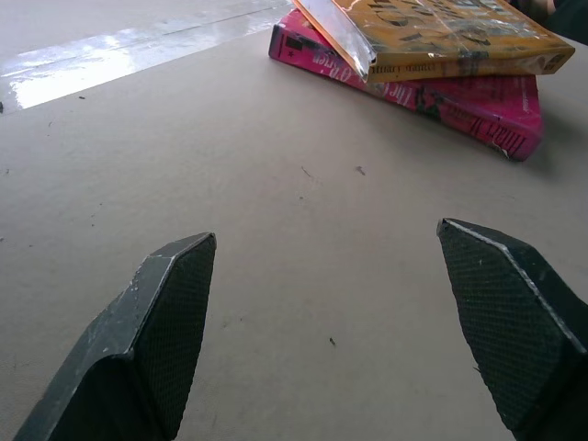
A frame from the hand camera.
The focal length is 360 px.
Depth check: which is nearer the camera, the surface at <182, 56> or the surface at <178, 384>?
The surface at <178, 384>.

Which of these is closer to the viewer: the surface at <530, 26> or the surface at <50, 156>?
The surface at <50, 156>.

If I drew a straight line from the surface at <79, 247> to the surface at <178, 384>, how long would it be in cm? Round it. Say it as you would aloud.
Ten centimetres.

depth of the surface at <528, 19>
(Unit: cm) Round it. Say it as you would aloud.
Thirty-three centimetres.

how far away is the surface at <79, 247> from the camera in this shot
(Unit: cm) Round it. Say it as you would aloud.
Fourteen centimetres.

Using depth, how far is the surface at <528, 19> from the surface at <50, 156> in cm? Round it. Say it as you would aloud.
Forty centimetres.

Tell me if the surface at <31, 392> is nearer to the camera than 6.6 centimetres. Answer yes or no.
No.

